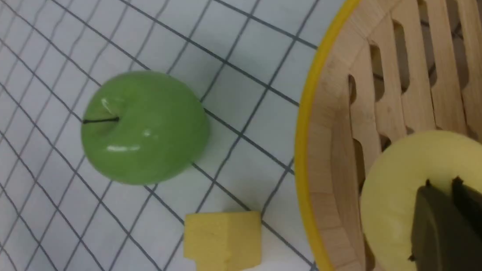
width of the green apple at (x=145, y=125): 8 cm
